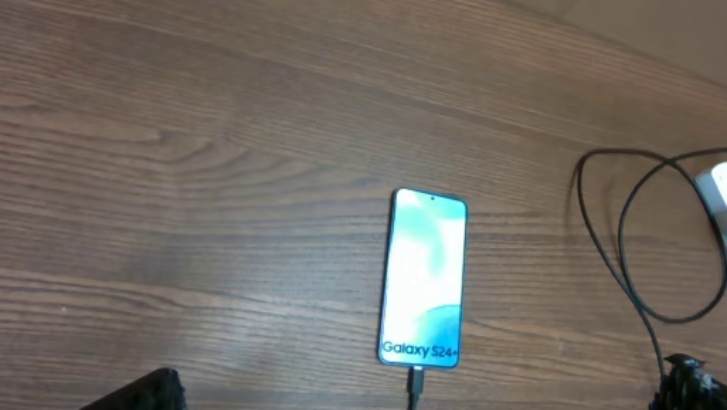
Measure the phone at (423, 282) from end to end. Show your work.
Physical size ≈ 15.6 cm
Edge pixels: (418, 364), (429, 193)
Size in the image = √((429 − 418)² + (364 − 193)²) = 171 px
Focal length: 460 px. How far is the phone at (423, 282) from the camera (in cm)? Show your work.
Depth = focal length × physical size ÷ size in the image = 460 × 15.6 ÷ 171 = 42.0 cm
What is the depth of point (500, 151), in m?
0.494
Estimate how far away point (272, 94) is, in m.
0.412
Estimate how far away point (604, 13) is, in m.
0.561
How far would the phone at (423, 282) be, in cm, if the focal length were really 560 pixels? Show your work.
Depth = focal length × physical size ÷ size in the image = 560 × 15.6 ÷ 171 = 51.1 cm
